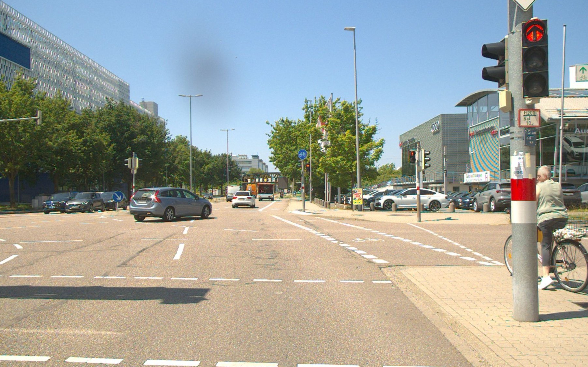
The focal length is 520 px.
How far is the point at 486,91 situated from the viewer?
57.4 meters

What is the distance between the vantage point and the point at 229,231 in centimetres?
1759

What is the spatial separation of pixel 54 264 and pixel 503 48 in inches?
341

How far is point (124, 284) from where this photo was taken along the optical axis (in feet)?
26.4

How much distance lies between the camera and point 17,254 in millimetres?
11934

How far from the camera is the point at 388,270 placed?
377 inches

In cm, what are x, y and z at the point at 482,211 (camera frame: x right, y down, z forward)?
(935, 133, 2587)

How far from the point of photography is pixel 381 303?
22.5ft

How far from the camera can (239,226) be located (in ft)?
65.3

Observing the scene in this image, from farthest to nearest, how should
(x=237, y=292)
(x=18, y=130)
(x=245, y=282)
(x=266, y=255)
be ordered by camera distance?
(x=18, y=130), (x=266, y=255), (x=245, y=282), (x=237, y=292)

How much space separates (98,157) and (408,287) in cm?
6402

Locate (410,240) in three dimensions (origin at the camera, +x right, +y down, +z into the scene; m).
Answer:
(3.22, 1.49, 14.42)

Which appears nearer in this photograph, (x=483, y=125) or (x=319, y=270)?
(x=319, y=270)

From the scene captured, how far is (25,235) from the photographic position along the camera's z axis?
16545 millimetres

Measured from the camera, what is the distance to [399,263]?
406 inches

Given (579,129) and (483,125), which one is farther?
(483,125)

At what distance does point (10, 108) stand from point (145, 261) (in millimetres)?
50563

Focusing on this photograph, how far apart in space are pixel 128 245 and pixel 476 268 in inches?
329

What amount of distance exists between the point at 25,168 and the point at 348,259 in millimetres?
53091

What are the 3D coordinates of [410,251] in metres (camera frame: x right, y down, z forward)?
(2.71, 1.50, 12.15)

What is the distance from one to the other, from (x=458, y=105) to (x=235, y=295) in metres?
63.5

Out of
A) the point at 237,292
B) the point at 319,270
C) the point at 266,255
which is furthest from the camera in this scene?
the point at 266,255

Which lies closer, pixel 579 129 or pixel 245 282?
pixel 245 282
